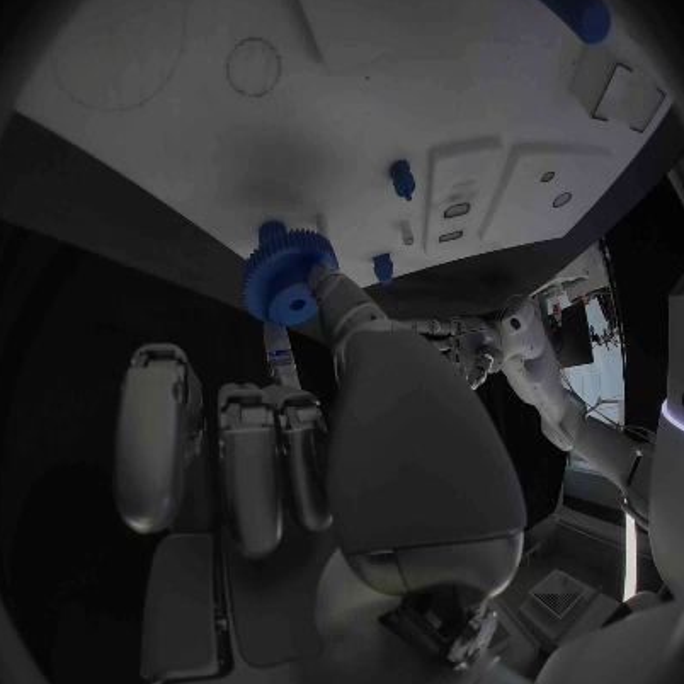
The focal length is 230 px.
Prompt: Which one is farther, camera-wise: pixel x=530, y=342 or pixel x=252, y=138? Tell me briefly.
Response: Pixel x=530, y=342, I'd say.

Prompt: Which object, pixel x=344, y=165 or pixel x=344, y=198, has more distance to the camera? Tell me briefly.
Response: Pixel x=344, y=198 is deeper.

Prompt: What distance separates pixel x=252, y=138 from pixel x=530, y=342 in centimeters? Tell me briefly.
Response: My estimate is 43.2 cm.

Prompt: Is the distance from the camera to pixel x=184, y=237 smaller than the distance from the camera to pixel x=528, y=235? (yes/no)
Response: Yes.

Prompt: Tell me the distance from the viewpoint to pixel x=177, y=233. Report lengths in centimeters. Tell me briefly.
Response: 14.2 cm, roughly.

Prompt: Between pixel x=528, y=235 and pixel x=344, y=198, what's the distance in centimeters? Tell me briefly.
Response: Best guess: 23.5 cm.

